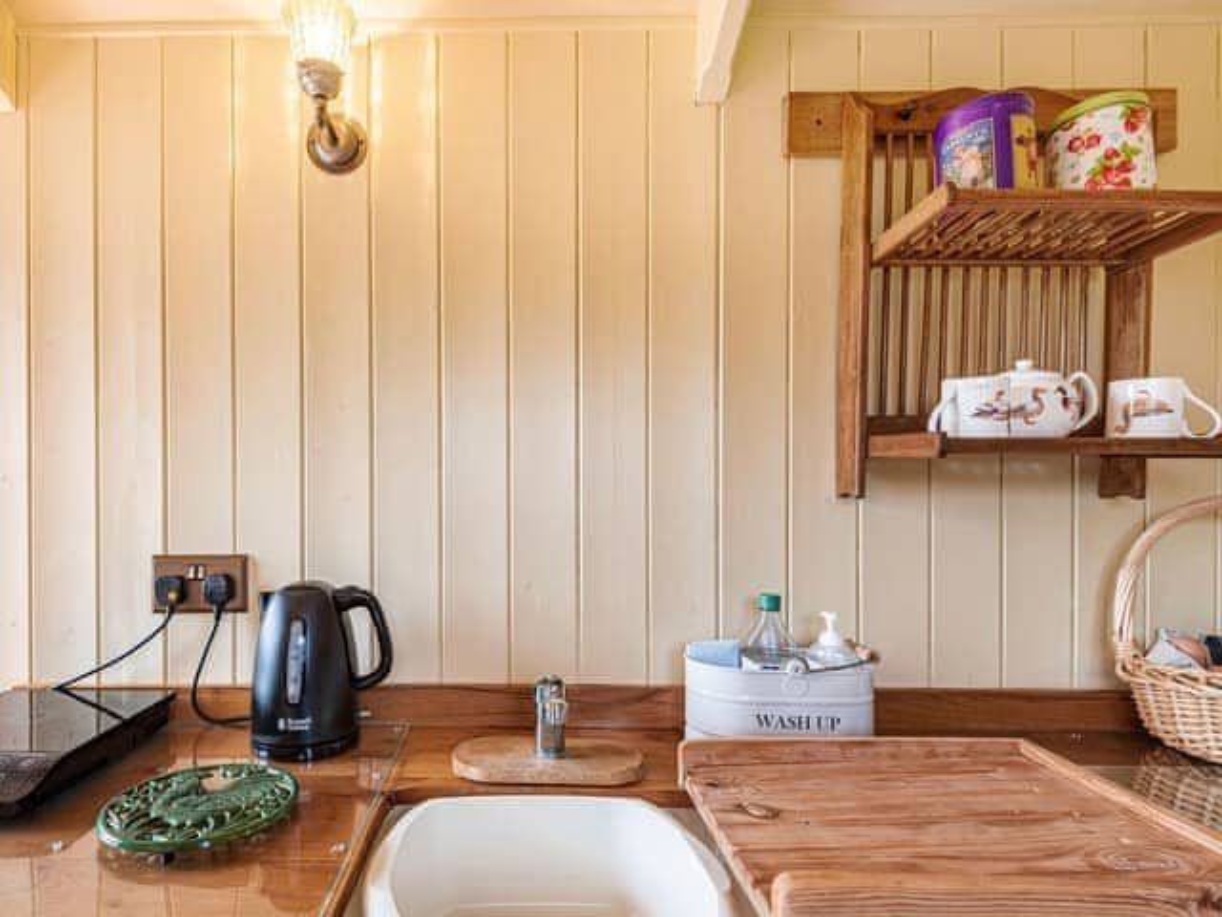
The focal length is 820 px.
- Let me know the length of the green cast iron trivet. Use inches. Roughly is fine. Number only.
= 8
- Give the true size of the black electric kettle along its longest axis. Use inches. Roughly is fine. Number only.
= 8
- How about the black electric kettle, does it exceed 10 in across?
= no
